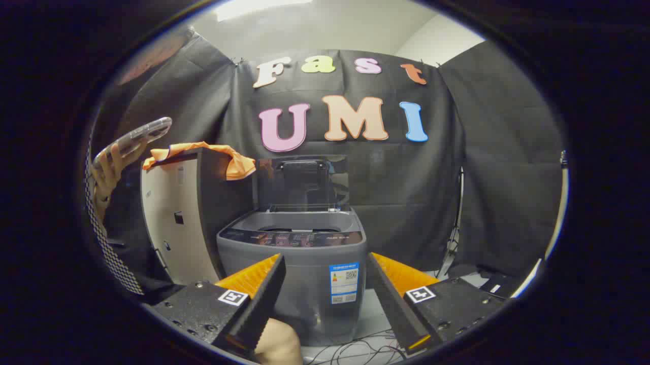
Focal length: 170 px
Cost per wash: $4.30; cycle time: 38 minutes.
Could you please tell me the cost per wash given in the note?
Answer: The cost per wash is $4.30.
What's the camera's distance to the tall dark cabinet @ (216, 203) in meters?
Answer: roughly 0.332 meters
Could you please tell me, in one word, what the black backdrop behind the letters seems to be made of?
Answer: Fabric
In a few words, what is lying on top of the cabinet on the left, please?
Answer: An orange cloth
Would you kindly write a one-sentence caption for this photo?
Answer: Colourful letters spelling "Fast UMI" hang above a grey top-loading washing machine, seen between two gripper fingers.
